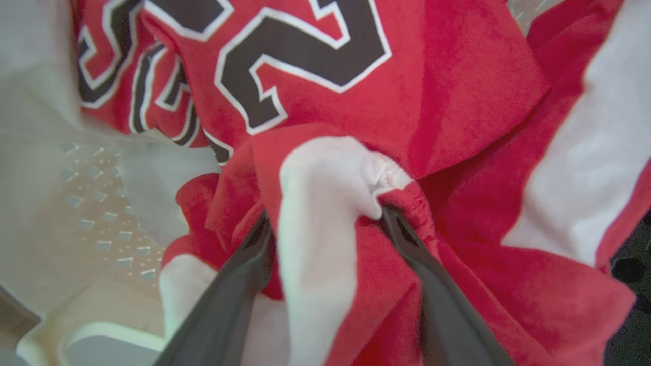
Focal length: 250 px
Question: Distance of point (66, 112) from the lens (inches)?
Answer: 3.7 inches, roughly.

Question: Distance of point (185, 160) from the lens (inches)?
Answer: 5.8 inches, roughly.

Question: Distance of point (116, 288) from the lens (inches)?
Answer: 4.0 inches, roughly.

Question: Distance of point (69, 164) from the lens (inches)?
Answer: 4.4 inches, roughly.

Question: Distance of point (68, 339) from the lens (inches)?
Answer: 3.1 inches, roughly.

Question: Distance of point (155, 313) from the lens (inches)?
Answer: 4.0 inches, roughly.

